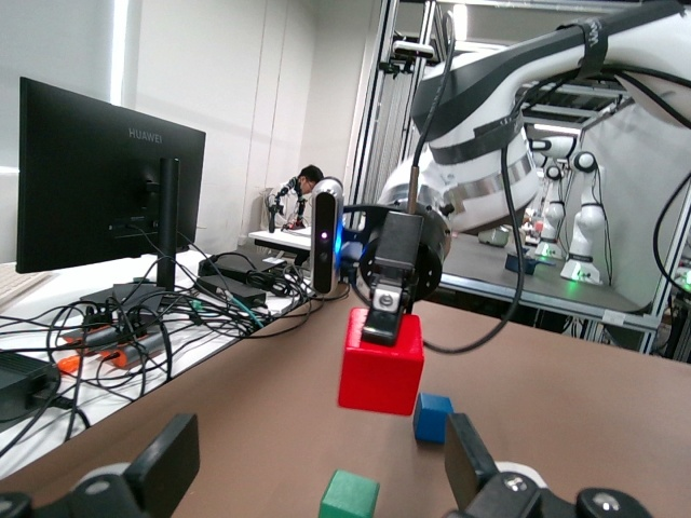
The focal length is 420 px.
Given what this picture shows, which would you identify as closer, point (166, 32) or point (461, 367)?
point (461, 367)

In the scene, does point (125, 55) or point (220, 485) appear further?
point (125, 55)

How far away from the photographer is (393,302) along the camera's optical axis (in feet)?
1.174

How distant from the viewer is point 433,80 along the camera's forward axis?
44.4 centimetres

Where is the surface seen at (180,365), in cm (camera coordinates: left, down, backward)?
(28.7, 17.3, -71.2)

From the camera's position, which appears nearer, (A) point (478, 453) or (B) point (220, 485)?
(A) point (478, 453)

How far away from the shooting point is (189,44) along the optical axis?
117.21 inches

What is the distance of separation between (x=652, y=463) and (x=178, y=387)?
0.740 m

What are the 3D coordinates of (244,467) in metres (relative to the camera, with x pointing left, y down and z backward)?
(0.123, 0.240, -0.490)

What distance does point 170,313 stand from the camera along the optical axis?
84.2 cm

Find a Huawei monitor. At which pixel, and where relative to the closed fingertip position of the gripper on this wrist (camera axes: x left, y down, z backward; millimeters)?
(103, 179), offset (489, -233, -679)

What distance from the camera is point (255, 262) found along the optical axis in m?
1.279

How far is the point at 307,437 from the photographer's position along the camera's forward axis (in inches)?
22.28

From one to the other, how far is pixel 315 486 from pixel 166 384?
0.297 meters

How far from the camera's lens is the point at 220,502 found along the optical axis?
0.433 metres

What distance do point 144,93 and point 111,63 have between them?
0.299 metres

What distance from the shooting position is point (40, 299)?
88.4 cm
